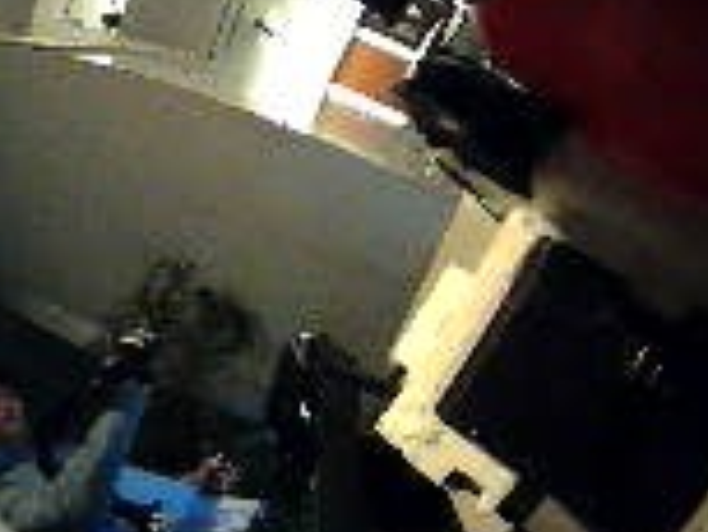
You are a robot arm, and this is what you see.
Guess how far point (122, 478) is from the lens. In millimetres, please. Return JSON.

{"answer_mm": 653}

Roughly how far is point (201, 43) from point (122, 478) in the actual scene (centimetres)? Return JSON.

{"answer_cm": 405}

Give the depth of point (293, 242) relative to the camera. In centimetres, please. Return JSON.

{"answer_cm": 186}

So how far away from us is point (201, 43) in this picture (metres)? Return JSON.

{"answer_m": 3.26}

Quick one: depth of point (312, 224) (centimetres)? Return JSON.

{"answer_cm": 182}

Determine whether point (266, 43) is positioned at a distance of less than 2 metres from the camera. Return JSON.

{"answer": false}

